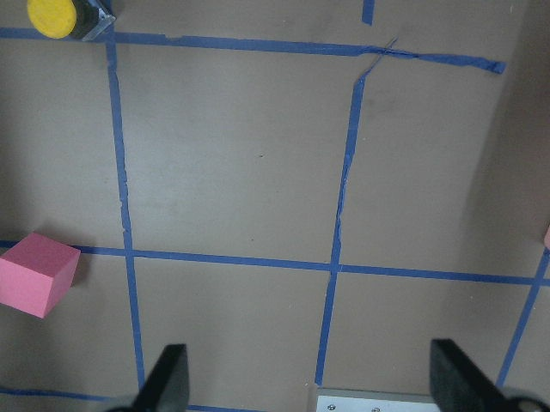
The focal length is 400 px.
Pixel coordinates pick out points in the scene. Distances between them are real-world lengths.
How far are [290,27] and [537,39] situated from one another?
228 mm

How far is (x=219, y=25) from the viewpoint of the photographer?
0.37 meters

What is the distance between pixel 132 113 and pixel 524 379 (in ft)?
1.90

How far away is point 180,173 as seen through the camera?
43.2 cm

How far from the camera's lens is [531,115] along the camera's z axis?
0.39 metres

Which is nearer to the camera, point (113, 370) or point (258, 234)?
point (258, 234)

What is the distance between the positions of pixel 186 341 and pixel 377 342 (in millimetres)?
245

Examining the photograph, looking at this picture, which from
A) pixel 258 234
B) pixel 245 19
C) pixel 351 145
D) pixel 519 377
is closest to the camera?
pixel 245 19

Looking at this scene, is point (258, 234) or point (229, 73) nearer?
point (229, 73)

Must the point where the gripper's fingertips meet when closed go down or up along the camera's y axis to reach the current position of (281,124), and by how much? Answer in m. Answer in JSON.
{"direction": "up", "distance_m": 0.142}

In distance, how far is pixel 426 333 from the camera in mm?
494

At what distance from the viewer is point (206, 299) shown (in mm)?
492

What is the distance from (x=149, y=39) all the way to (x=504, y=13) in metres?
0.33

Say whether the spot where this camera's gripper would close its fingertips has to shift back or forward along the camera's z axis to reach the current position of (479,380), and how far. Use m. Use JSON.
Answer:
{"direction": "back", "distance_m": 0.045}

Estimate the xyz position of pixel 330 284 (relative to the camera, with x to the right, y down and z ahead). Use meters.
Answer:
(0.065, 0.092, 0.475)

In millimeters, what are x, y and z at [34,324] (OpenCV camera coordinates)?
(-317, 155, 522)

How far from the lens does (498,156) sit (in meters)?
0.41

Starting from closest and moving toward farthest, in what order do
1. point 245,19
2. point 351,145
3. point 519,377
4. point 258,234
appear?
1. point 245,19
2. point 351,145
3. point 258,234
4. point 519,377

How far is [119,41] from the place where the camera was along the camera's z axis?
1.258ft

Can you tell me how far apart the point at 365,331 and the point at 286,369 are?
11.8cm

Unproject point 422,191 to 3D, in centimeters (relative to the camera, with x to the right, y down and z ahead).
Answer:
(15.6, -1.6, 42.6)

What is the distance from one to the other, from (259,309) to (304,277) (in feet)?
0.24

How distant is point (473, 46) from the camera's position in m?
0.37

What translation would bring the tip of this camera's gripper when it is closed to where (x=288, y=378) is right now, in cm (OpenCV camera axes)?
(0.4, 17.1, 37.3)

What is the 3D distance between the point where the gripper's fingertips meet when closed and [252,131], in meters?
0.29

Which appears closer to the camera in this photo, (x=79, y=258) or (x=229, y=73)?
(x=229, y=73)

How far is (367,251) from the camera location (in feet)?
1.50
